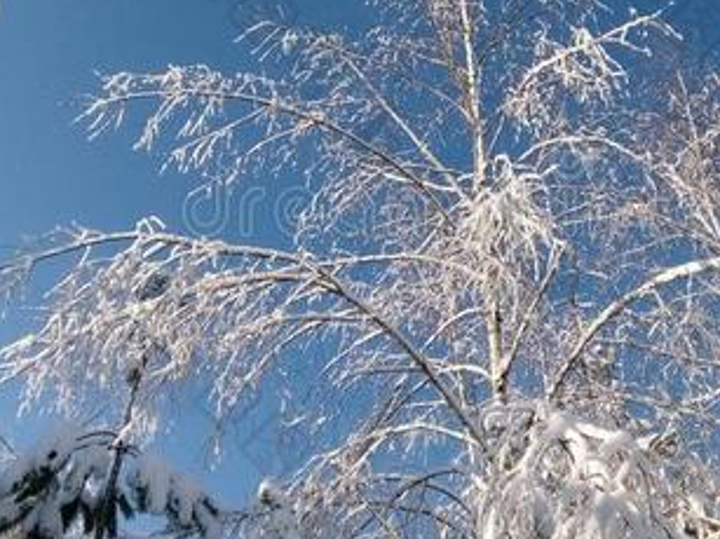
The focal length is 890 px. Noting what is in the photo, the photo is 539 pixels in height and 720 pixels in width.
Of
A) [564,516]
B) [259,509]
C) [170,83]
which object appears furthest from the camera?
[170,83]

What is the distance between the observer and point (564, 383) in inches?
212

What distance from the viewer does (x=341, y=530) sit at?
4.69 metres

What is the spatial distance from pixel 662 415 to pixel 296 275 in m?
2.80

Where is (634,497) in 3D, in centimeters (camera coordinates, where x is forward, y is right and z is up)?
(317, 98, -81)

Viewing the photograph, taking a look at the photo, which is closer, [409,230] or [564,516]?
[564,516]

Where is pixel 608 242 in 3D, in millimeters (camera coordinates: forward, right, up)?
(6266, 1787, 192)

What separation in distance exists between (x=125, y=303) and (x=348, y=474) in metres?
1.44

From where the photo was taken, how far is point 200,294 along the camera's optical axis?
15.1 feet

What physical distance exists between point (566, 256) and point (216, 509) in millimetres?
2758

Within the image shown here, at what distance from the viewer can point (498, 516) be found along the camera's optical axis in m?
3.37

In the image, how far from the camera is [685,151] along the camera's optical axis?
838 centimetres

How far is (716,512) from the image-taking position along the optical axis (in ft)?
16.2

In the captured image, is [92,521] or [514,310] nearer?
[514,310]

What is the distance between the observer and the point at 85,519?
19.3 feet

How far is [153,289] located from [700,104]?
6.55m

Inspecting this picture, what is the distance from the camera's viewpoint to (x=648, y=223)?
720 cm

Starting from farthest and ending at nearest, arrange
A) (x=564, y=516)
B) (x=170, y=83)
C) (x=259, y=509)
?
1. (x=170, y=83)
2. (x=259, y=509)
3. (x=564, y=516)

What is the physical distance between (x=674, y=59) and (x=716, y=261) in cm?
577

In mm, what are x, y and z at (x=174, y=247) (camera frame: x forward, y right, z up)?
(4800, -960, 125)

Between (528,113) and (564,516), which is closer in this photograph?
(564,516)

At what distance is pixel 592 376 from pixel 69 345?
3087mm

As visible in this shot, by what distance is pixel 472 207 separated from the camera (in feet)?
14.5
